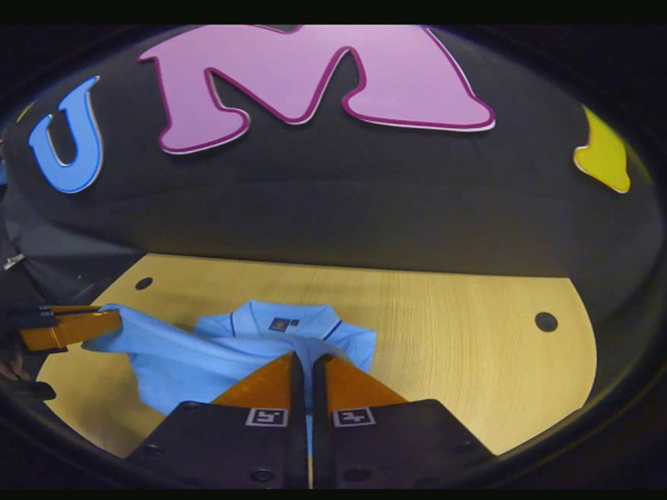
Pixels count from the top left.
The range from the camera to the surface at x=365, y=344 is 31 cm.
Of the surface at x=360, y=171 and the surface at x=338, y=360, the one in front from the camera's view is the surface at x=338, y=360.
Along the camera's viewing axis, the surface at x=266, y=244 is 42 cm out.
